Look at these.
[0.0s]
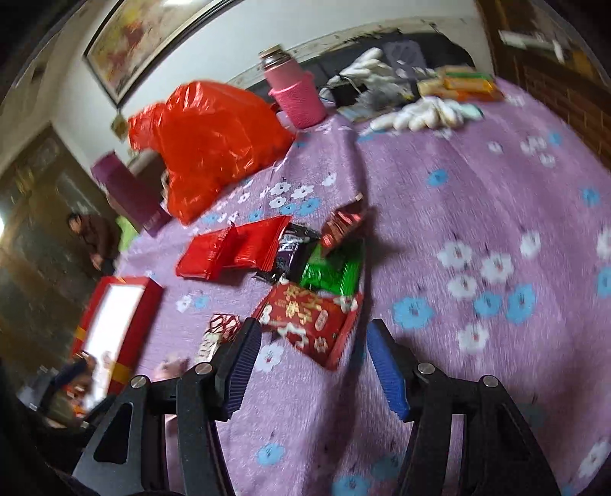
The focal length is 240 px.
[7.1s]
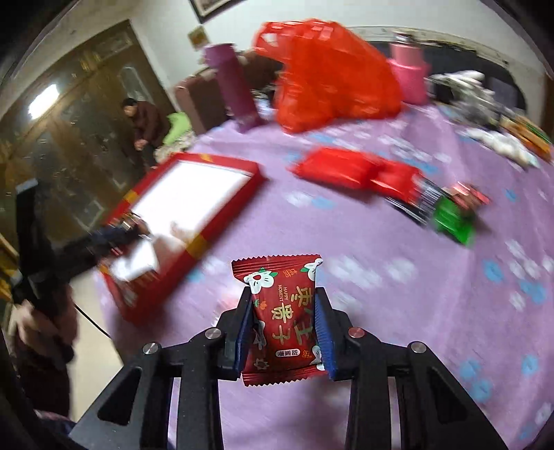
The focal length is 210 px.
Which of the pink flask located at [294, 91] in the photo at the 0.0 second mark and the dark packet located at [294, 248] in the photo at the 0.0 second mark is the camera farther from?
the pink flask
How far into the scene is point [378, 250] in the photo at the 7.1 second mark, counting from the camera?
about 181 mm
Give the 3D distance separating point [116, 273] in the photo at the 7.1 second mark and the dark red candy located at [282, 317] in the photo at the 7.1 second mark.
about 291 mm
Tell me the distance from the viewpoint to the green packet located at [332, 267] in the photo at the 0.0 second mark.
about 161 mm
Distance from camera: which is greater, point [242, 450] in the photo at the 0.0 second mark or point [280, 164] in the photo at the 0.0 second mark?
point [280, 164] in the photo at the 0.0 second mark
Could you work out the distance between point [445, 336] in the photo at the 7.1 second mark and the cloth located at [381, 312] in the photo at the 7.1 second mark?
about 61 mm
